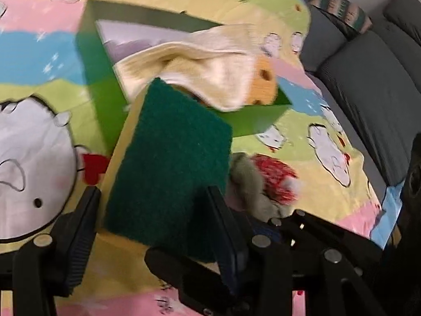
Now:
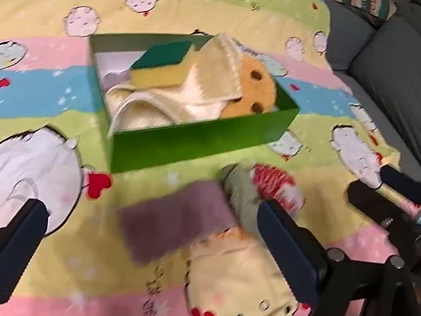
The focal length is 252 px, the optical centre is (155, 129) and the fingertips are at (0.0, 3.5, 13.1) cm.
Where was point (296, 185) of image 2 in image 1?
[298, 178]
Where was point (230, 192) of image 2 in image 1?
[240, 181]
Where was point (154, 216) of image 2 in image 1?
[167, 204]
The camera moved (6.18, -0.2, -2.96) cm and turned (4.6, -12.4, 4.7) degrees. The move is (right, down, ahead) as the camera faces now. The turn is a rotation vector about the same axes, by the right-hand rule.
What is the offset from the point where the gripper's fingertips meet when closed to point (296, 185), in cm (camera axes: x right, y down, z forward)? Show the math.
Match in image 1: (298, 178)
Lens distortion: significant, but it mostly cancels in the depth
Corrected for the turn = (298, 178) rotated by (-4.6, 12.4, -4.7) degrees = (391, 193)
Disparity in x = 391 − 296 = 95 px
Pixels from centre = 391 − 155 = 236 px
Depth = (focal length × move right − pixels from centre × move ahead) / disparity = (252 × 6.18 − 236 × (-2.96)) / 95 = (1557.36 − (-698.56)) / 95 = 2255.92 / 95 = 23.7 cm
Right of the camera ≈ 15.2 cm
Down from the camera ≈ 6.0 cm
Offset = (right, down, depth) − fingertips = (15.2, 6.0, 23.7) − (0.0, 3.5, 13.1) = (15.2, 2.5, 10.6) cm
Would closing now pinch that exact spot? no
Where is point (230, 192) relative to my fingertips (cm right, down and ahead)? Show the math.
Match in image 1: (240, 181)
Lens distortion: small
Corrected for the turn = (240, 181) rotated by (-4.6, 12.4, -4.7) degrees = (315, 199)
Disparity in x = 315 − 230 = 85 px
Pixels from centre = 315 − 155 = 160 px
Depth = (focal length × move right − pixels from centre × move ahead) / disparity = (252 × 6.18 − 160 × (-2.96)) / 85 = (1557.36 − (-473.6)) / 85 = 2030.96 / 85 = 23.9 cm
Right of the camera ≈ 7.5 cm
Down from the camera ≈ 6.3 cm
Offset = (right, down, depth) − fingertips = (7.5, 6.3, 23.9) − (0.0, 3.5, 13.1) = (7.5, 2.8, 10.8) cm
Would closing now pinch that exact spot? no
